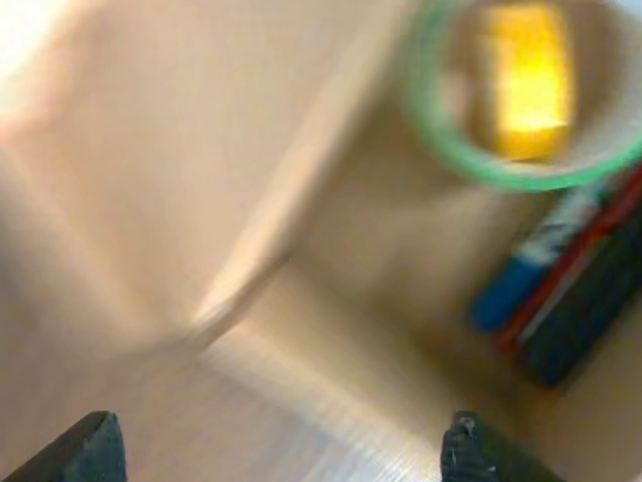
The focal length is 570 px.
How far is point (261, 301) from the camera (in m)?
0.236
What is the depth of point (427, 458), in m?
0.197
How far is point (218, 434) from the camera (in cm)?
32.1
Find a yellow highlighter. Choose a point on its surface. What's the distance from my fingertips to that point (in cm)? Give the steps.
Where the fingertips would meet: at (284, 438), depth ≈ 9.5 cm
Yellow highlighter: at (526, 26), depth ≈ 20.1 cm
Ahead = object depth - fingertip depth = 20.1 - 9.5 = 10.6 cm
Right of the fingertips ≈ 8.6 cm
Down from the fingertips ≈ -11.0 cm
Straight-line distance = √(ahead² + right² + down²) = √(10.6² + 8.6² + (-11.0)²) = 17.5 cm
